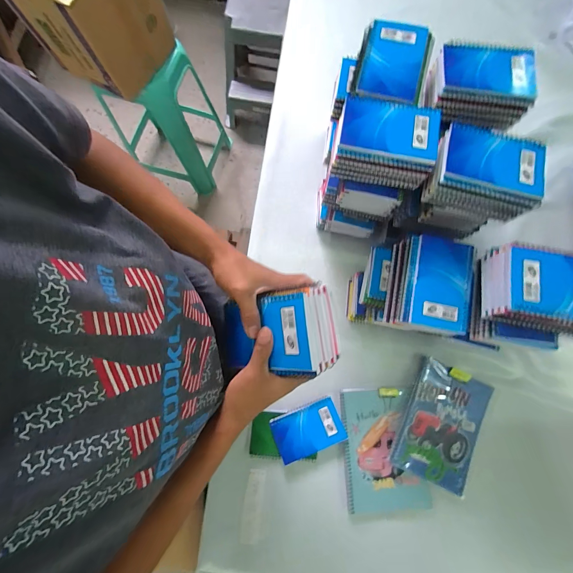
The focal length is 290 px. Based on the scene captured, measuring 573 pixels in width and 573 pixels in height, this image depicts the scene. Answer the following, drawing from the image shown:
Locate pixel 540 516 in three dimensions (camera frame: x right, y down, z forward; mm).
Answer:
(471, 426, 548)

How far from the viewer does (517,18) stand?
0.841 m

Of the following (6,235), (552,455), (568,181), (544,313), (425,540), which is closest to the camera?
(6,235)

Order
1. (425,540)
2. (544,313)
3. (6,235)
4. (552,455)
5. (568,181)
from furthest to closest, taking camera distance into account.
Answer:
(568,181)
(552,455)
(425,540)
(544,313)
(6,235)

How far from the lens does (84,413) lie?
0.186 meters

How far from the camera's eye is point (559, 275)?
35.6cm

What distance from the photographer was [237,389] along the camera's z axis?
32.6cm

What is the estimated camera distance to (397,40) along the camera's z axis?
432mm

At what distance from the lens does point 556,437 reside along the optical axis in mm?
589

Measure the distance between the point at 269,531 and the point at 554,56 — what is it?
1255 millimetres

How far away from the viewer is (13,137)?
0.547 ft

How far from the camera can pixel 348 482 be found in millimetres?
559

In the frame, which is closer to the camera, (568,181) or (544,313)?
(544,313)

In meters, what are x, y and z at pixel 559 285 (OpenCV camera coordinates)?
(0.327, -0.001, 0.354)

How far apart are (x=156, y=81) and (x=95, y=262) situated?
1180 millimetres

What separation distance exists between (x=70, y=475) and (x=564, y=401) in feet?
2.685

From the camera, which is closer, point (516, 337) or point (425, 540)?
point (516, 337)

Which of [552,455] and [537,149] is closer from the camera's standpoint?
[537,149]

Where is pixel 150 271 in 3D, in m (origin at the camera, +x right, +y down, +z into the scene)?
(-0.110, -0.012, 0.238)

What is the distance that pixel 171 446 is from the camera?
244mm

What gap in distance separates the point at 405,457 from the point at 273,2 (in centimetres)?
178.0

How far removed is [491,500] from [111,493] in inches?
26.62

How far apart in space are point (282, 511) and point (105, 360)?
1.704 feet
